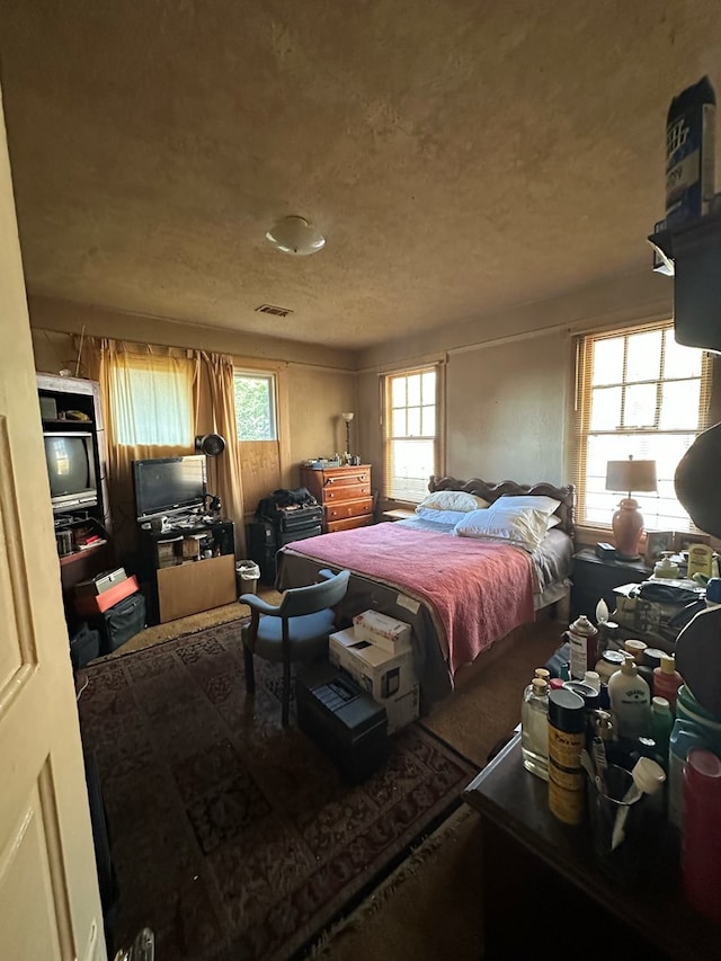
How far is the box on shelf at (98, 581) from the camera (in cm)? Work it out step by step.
Opposite edges: (77, 594), (125, 571)
Real size ~ 39.2 cm
Size in pixels = sqrt((125 - 77)**2 + (594 - 571)**2) = 53 px
Focal length ~ 390 px
Distance = focal length * real size / size in pixels = 390 * 39.2 / 53 = 288.5 cm
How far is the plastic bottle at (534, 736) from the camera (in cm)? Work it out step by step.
Opposite edges: (536, 677), (536, 777)
Real size ~ 23.7 cm
Size in pixels = 777 - 677 = 100 px
Distance = focal length * real size / size in pixels = 390 * 23.7 / 100 = 92.4 cm
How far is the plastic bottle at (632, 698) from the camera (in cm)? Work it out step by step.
Opposite edges: (625, 657), (636, 739)
Real size ~ 18.3 cm
Size in pixels = sqrt((636 - 625)**2 + (739 - 657)**2) = 83 px
Distance = focal length * real size / size in pixels = 390 * 18.3 / 83 = 86.0 cm
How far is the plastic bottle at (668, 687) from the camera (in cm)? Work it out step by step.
Opposite edges: (665, 656), (674, 711)
Real size ~ 12.7 cm
Size in pixels = sqrt((674 - 665)**2 + (711 - 656)**2) = 56 px
Distance = focal length * real size / size in pixels = 390 * 12.7 / 56 = 88.4 cm
